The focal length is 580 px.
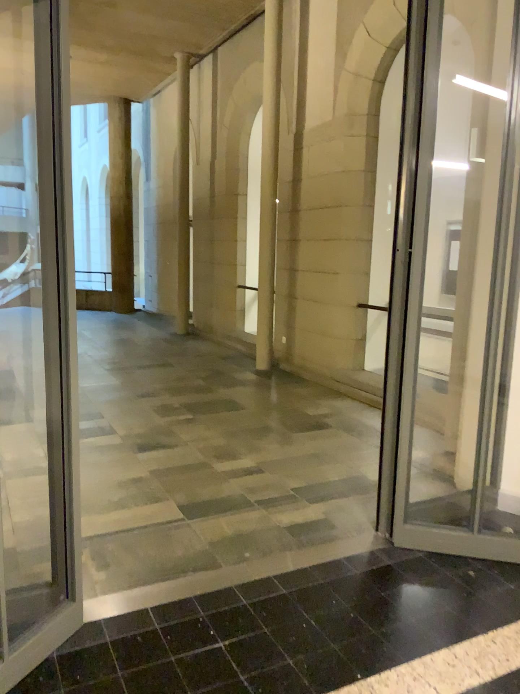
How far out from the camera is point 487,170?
2.73 m

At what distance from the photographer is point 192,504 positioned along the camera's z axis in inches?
138

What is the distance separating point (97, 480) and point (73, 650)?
1675 millimetres

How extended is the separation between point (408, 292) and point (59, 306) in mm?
1675

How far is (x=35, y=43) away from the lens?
6.87ft

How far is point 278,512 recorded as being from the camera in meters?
3.44

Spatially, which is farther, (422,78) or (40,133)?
(422,78)

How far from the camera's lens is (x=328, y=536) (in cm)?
318

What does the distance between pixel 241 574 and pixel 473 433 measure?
4.43 ft

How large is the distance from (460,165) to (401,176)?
288 mm

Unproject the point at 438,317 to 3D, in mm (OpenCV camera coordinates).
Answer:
(901, -111, 2891)

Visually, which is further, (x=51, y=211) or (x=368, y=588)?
(x=368, y=588)

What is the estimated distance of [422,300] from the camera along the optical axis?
2.87 metres

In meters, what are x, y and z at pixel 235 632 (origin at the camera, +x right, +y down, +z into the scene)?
(-0.10, 1.19, 2.36)

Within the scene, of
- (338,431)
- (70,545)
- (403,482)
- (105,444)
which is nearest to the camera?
(70,545)

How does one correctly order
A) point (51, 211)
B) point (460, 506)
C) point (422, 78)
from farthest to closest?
point (460, 506) > point (422, 78) > point (51, 211)

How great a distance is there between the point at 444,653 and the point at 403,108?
2457mm

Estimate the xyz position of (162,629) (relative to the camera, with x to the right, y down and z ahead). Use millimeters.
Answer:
(-396, 1189, 2371)

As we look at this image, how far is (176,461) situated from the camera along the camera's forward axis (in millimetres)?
4195

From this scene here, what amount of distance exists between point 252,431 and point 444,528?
7.02ft

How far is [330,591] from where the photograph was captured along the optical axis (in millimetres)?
2658

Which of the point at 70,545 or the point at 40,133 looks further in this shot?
the point at 70,545

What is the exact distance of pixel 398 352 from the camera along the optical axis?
9.97 feet
